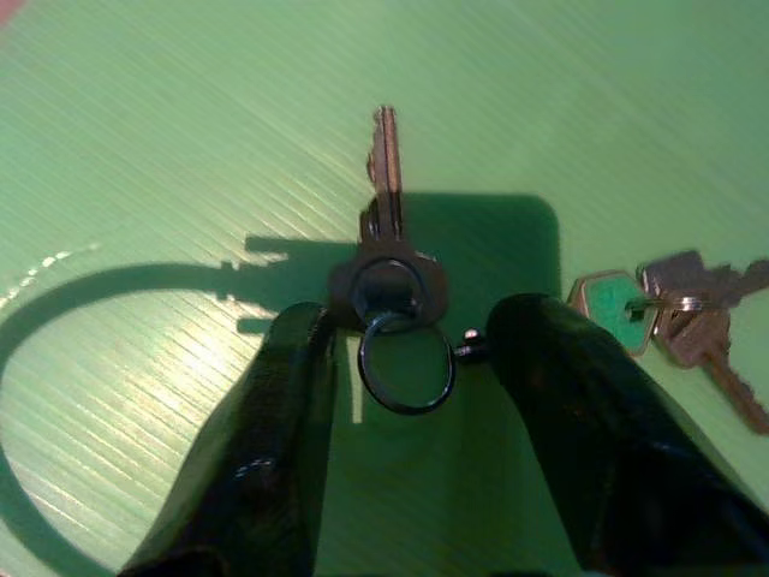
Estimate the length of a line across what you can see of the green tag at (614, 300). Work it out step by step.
Real size ≈ 2.0 cm
Edge pixels: (586, 276), (651, 332)
Apparent size = √((651 - 586)² + (332 - 276)²) = 86 px
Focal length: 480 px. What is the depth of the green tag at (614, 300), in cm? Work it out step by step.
Distance = focal length × real size / apparent size = 480 × 2.0 / 86 = 11.2 cm
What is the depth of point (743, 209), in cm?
12.4
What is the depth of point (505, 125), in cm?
12.1
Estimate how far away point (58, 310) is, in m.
0.104
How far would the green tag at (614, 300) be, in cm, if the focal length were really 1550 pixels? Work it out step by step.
Distance = focal length × real size / apparent size = 1550 × 2.0 / 86 = 36.0 cm
